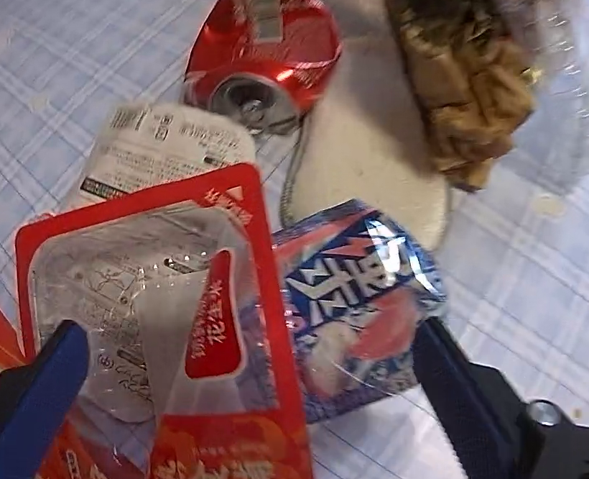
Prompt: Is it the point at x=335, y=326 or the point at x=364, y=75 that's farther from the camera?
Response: point at x=364, y=75

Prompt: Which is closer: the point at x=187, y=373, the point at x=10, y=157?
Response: point at x=187, y=373

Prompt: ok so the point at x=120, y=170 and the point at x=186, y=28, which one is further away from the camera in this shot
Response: point at x=186, y=28

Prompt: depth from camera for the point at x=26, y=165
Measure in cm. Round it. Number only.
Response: 27

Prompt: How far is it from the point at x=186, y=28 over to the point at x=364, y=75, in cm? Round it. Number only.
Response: 15

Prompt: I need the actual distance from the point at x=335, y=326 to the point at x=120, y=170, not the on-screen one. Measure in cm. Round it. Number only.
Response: 14

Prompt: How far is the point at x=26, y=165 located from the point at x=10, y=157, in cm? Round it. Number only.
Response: 2

